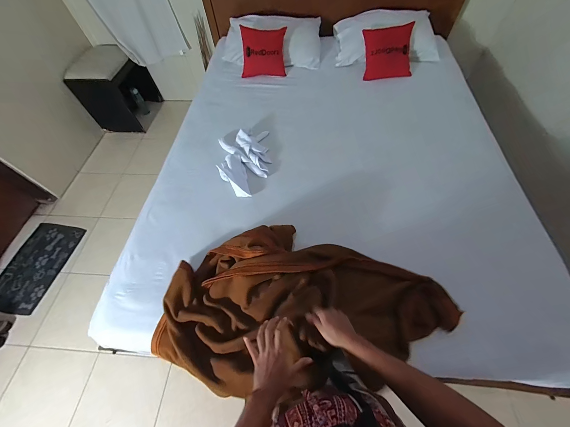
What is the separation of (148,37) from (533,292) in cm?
283.2

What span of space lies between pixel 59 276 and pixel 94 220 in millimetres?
413

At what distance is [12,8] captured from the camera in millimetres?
1578

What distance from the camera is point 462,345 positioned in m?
0.972

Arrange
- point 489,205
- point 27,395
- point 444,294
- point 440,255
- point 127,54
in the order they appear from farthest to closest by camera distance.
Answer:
point 127,54
point 27,395
point 440,255
point 489,205
point 444,294

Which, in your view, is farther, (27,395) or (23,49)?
(23,49)

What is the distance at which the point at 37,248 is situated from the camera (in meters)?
1.636

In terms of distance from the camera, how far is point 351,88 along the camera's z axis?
4.721ft

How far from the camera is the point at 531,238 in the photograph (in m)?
0.767

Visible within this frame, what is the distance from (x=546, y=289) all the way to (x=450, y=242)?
293mm

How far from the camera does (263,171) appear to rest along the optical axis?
1072mm

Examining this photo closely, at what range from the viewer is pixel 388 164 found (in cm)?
112.9

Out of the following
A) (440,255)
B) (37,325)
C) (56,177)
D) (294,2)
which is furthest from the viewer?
(56,177)

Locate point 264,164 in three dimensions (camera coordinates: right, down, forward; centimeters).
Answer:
(-9.5, -22.4, 108.4)

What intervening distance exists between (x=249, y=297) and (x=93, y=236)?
1.595 meters

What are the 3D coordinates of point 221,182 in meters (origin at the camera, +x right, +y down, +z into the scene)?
(-0.277, -0.137, 1.046)

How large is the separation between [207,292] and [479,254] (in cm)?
98.0

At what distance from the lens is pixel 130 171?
1.911 meters

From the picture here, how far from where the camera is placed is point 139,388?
4.328 feet

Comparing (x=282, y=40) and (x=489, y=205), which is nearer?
(x=489, y=205)

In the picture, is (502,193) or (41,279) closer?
(502,193)

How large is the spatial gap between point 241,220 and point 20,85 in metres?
1.999

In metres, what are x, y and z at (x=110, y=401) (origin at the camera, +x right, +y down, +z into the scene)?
(-0.905, 0.976, 1.243)
